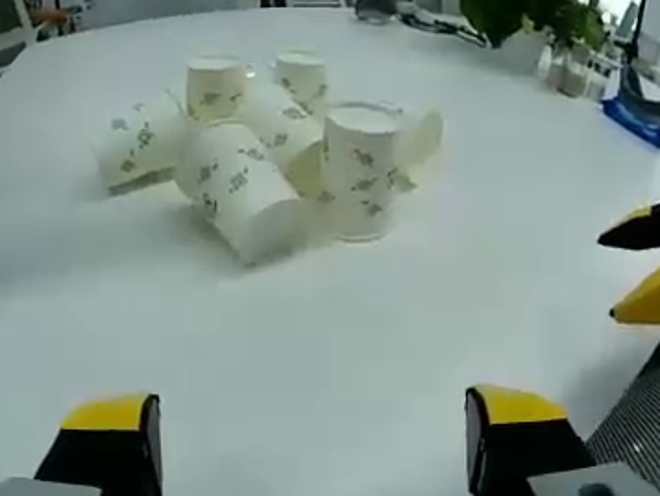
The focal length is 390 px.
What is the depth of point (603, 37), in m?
0.610
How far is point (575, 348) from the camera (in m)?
0.211
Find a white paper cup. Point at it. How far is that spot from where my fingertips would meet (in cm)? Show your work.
Where the fingertips would meet: pixel (300, 366), depth ≈ 12.4 cm
White paper cup: pixel (359, 169), depth ≈ 25.8 cm
Forward = object depth - fingertip depth = 25.8 - 12.4 = 13.4 cm
Right of the fingertips ≈ 3.7 cm
Down from the fingertips ≈ -8.1 cm
Straight-line distance = sqrt(forward^2 + right^2 + down^2) = sqrt(13.4^2 + 3.7^2 + (-8.1)^2) = 16.1 cm
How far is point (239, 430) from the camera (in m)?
0.172
